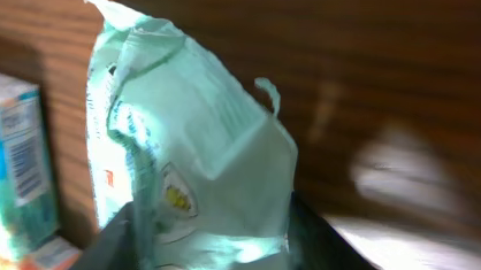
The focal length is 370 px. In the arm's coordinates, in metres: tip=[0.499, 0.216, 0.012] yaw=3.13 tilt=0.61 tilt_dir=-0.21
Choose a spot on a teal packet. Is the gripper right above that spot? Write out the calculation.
Teal packet: pixel (192, 151)
Where the gripper would land: (202, 228)
Gap right in the picture ≈ 0.005 m (measured parallel to the ground, though from here the point appears left of the landing spot)
Gap up in the picture ≈ 0.027 m
Picture right, in the arm's axes = (cos(yaw), sin(yaw)) = (cos(3.13), sin(3.13)) = (-1.000, 0.012)
Picture up, in the arm's axes = (-sin(yaw), cos(yaw)) = (-0.012, -1.000)
Move = gap right * picture right + gap up * picture up = 0.005 * (-1.000, 0.012) + 0.027 * (-0.012, -1.000) = (-0.005, -0.027) m
Goal = tip + move = (0.499, 0.216) + (-0.005, -0.027) = (0.494, 0.189) m
Distance to move = sqrt((-0.005)^2 + (-0.027)^2) = 0.027 m
Lined up (within 0.02 m)? 0.027 >= 0.02, so no
